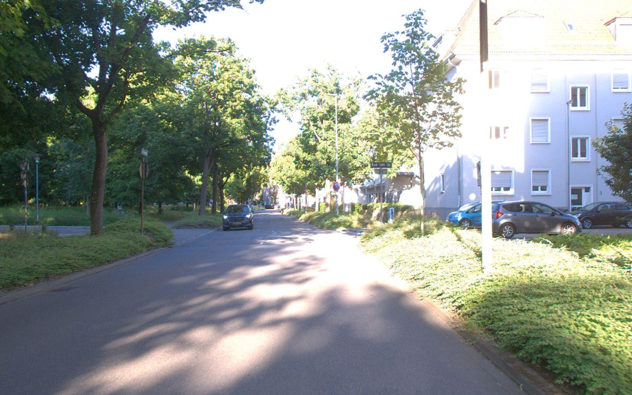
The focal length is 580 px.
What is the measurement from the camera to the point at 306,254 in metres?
17.5

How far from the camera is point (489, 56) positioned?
28.5 feet

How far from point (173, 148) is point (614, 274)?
3842cm

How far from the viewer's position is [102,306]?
925cm

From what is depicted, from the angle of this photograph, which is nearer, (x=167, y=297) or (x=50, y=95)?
(x=167, y=297)

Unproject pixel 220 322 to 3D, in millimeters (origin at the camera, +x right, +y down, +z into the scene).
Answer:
(-1237, 1552, 7596)

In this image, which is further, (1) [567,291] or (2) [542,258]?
(2) [542,258]

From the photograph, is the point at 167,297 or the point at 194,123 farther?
the point at 194,123

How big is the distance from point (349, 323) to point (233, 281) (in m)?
4.60

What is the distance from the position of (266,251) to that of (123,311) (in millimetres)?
10124

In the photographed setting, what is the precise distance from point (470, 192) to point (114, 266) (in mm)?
26009

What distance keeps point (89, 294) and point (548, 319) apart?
26.7ft

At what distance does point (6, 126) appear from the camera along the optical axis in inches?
1033

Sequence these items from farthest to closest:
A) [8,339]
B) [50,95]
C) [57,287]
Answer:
[50,95] → [57,287] → [8,339]

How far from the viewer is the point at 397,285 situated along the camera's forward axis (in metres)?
11.2

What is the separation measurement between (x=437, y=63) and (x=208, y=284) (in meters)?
8.99

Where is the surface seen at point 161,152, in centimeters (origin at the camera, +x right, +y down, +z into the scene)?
(-1240, -345, 4687)

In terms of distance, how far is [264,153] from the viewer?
179 ft

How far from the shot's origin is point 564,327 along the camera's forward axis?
4917 mm

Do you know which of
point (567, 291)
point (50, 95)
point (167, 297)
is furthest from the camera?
point (50, 95)

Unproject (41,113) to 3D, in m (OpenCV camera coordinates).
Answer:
(-10.41, -3.03, 22.25)

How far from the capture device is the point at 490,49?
8.66 m

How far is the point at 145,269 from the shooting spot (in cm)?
1440
